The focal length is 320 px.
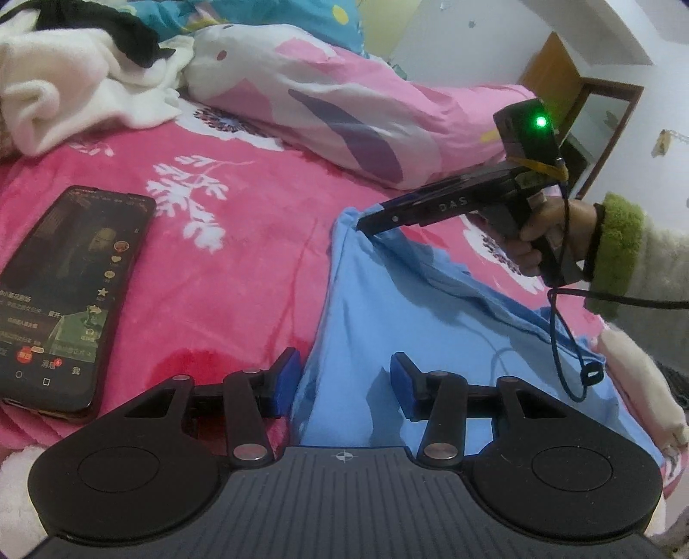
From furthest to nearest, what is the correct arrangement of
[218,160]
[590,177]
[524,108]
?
[590,177]
[218,160]
[524,108]

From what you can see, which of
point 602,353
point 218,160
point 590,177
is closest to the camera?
point 218,160

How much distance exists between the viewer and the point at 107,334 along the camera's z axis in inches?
4.11

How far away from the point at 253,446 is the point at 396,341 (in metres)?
0.133

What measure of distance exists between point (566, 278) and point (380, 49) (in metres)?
2.138

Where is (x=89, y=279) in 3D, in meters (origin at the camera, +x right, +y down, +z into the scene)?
(-0.120, -0.001, 0.117)

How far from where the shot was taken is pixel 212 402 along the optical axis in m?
0.087

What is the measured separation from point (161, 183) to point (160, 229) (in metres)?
0.068

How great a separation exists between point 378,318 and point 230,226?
0.388ft

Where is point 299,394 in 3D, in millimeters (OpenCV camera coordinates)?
(-19, 47, 130)

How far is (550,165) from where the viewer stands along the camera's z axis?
0.639 ft

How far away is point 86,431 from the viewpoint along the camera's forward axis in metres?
0.052

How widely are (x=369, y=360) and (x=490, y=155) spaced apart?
1.913ft

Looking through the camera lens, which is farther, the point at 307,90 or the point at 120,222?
the point at 307,90

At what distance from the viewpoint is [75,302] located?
0.104 meters

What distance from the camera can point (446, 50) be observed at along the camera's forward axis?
1.961m

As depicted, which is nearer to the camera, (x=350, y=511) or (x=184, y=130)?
(x=350, y=511)

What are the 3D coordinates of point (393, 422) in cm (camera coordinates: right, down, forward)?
(2.1, 6.3, 13.4)

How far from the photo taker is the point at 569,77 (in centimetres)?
179.5

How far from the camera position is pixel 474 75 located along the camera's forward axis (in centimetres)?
204.6

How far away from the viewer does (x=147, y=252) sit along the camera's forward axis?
0.156 meters

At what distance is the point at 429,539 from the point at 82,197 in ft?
0.773

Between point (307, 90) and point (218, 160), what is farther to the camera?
point (307, 90)
